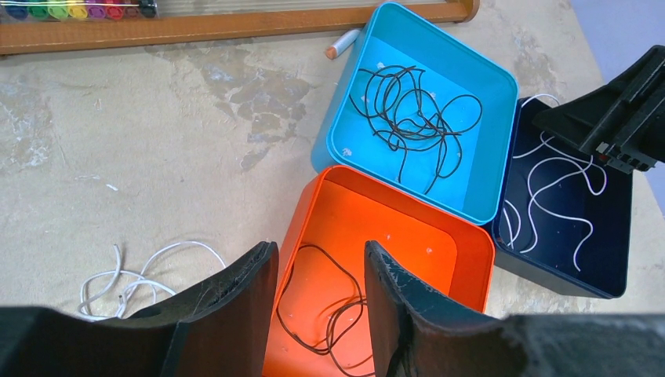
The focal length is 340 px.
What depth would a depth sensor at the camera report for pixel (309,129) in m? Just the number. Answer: 0.345
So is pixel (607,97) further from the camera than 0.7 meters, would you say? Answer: No.
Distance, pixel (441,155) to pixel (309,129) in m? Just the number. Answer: 0.158
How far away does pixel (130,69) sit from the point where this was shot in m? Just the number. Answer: 0.299
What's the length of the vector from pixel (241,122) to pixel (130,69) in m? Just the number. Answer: 0.105
